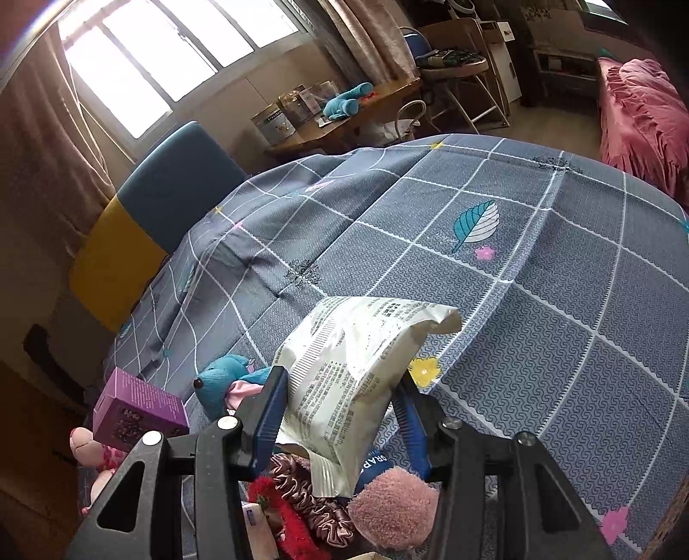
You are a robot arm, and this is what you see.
<question>Between the spot at (152, 334) and the colour-block headboard near (142, 232), what's the distance?</question>
<answer>I get 39.9cm.</answer>
<question>Is the spot at (515, 117) nearer the camera than the grey checked sheet near (538, 267), or is it the reverse?</question>
<answer>It looks like the grey checked sheet near (538, 267) is nearer.</answer>
<question>checking depth order, the colour-block headboard near (142, 232) or the teal plush near (219, 381) nearer the camera?</question>
<answer>It's the teal plush.</answer>
<question>The spot at (175, 336) further away than the white printed packet near (357, 362)?</question>
<answer>yes</answer>
<question>How far is the white printed packet near (357, 362) located from the teal plush near (219, 381)?</question>
<answer>Just about 18.7cm.</answer>
<question>Depth reading at the pink pompom near (392, 504)?</question>
<answer>11.7cm or so.</answer>
<question>Does the spot at (428, 360) or the spot at (182, 372) sit farther from the camera?</question>
<answer>Probably the spot at (182, 372).</answer>
<question>Is the distance from the camera to the spot at (331, 156) greater than the distance to the spot at (389, 490)?</question>
<answer>yes</answer>
